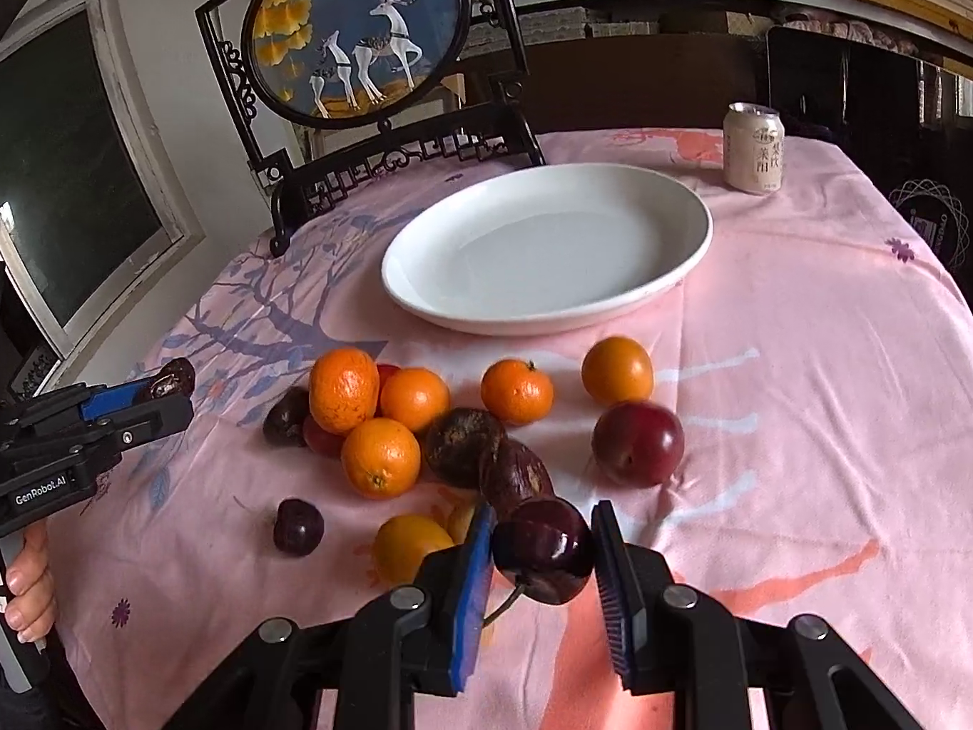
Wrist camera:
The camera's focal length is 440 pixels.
Hit the red plum from its left side, as seen in the image: would it move toward the picture's middle?
no
If the dark red cherry at (546,550) were moved to exactly where the red plum is, would it look bigger in the photo?
no
For which would a laser rangefinder at the camera measure a shorter light flight time: the red plum or the dark red cherry at (546,550)?
the dark red cherry
For someone looking through this camera's viewfinder, is the red plum on their left or right?
right
